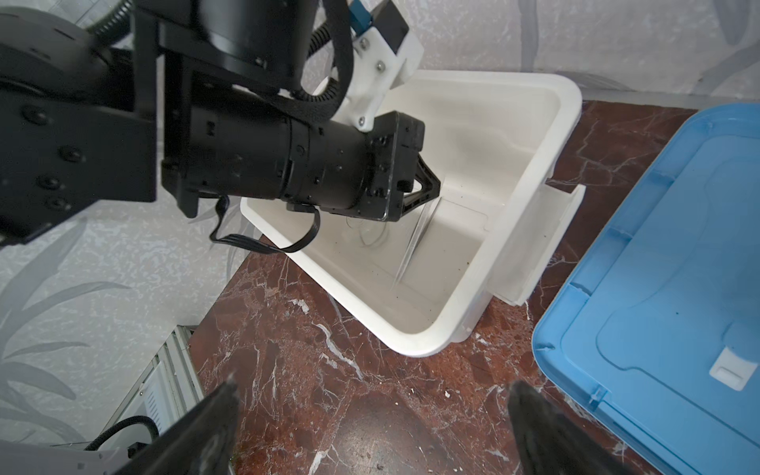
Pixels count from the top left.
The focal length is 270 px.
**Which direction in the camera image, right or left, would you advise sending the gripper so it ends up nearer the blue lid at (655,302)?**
right

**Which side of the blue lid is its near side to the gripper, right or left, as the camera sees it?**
left

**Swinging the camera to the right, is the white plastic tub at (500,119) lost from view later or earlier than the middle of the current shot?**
later

